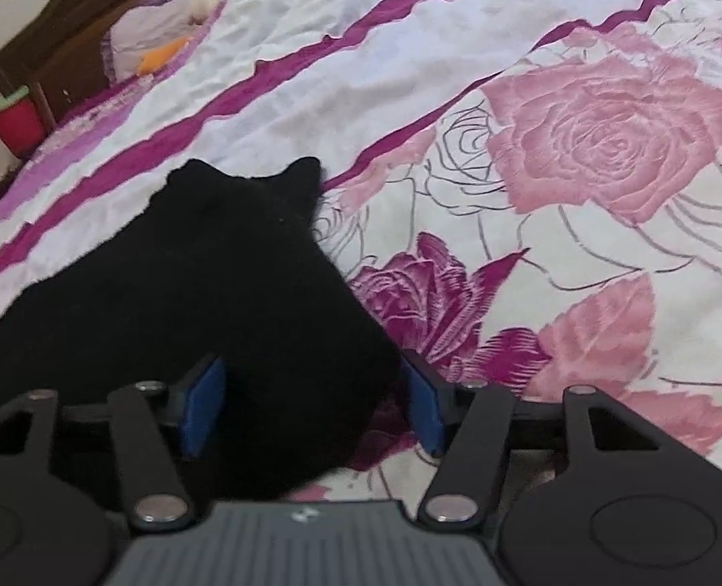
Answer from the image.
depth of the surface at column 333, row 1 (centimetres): 58
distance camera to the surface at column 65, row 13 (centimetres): 155
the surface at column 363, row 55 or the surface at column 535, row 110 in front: surface at column 535, row 110
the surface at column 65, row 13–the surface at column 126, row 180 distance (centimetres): 178
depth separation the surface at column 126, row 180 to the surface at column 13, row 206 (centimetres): 48
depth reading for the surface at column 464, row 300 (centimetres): 16
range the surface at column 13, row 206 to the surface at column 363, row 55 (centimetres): 100
